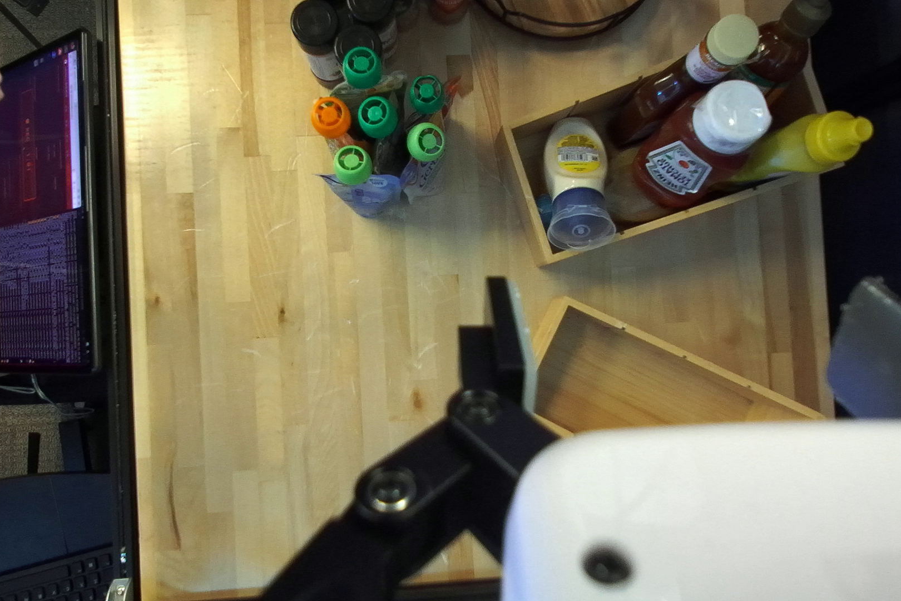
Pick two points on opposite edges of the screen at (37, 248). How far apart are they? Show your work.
Actual span ~ 35.2 cm
Endpoints: (33, 55), (41, 371)
Span in the image = sqrt((41 - 33)**2 + (371 - 55)**2) = 316 px
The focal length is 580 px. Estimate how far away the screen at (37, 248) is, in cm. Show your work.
Depth = focal length * actual span / span in the image = 580 * 35.2 / 316 = 64.6 cm
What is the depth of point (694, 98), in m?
0.488
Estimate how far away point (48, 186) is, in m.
0.642
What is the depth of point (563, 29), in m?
0.622
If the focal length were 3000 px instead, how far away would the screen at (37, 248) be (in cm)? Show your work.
Depth = focal length * actual span / span in the image = 3000 * 35.2 / 316 = 334.2 cm
